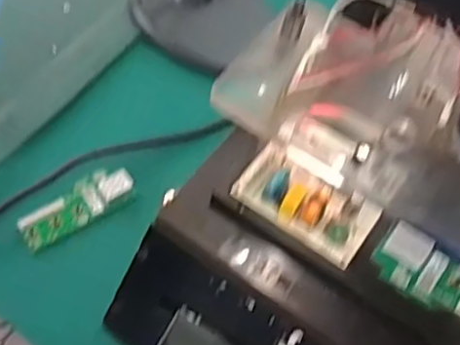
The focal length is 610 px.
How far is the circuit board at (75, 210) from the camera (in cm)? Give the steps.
Endpoints: (23, 242), (129, 172)
True span ≈ 10.5 cm
Span in the image = √((129 - 23)² + (242 - 172)²) = 127 px
Distance from the camera = focal length · true span / span in the image = 610 · 10.5 / 127 = 50.4 cm
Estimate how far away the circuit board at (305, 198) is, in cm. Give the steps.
Endpoints: (249, 164), (365, 242)
True span ≈ 9.2 cm
Span in the image = √((365 - 249)² + (242 - 164)²) = 140 px
Distance from the camera = focal length · true span / span in the image = 610 · 9.2 / 140 = 40.1 cm
